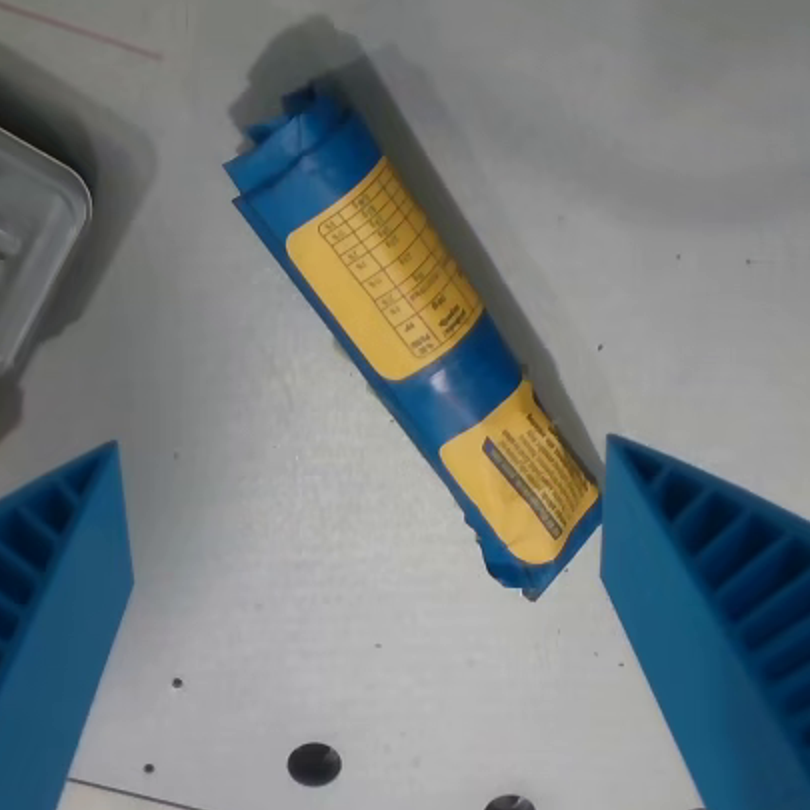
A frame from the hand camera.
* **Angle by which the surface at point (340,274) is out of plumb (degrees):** 68
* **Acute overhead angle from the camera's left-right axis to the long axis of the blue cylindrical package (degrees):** 57
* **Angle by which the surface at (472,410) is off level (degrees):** 2
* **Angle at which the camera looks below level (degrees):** 68
